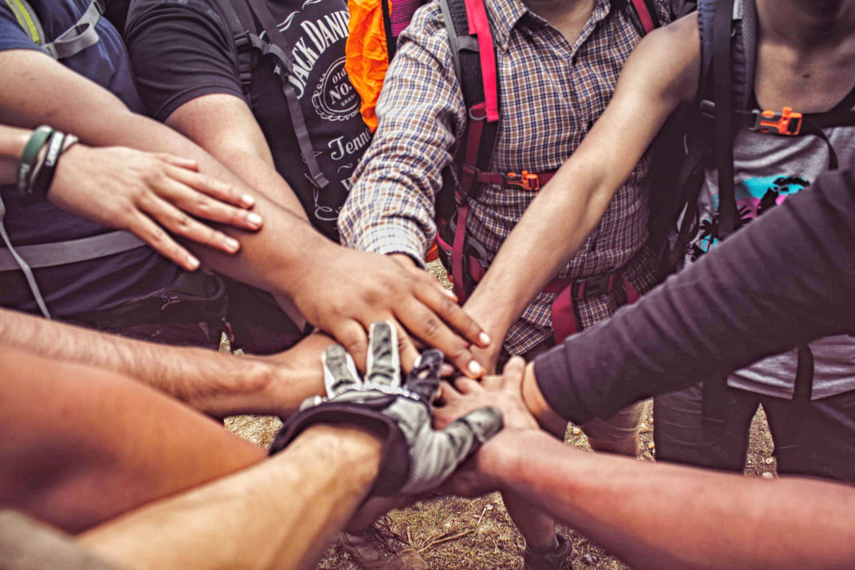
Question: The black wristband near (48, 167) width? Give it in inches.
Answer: 0.6 in.

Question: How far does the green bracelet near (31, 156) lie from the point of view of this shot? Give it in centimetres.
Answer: 65.7 cm.

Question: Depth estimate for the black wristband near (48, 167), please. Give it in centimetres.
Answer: 66.4 cm.

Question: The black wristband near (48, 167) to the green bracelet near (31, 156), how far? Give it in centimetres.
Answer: 1.6 cm.

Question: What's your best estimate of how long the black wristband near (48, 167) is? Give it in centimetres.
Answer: 6.2 cm.

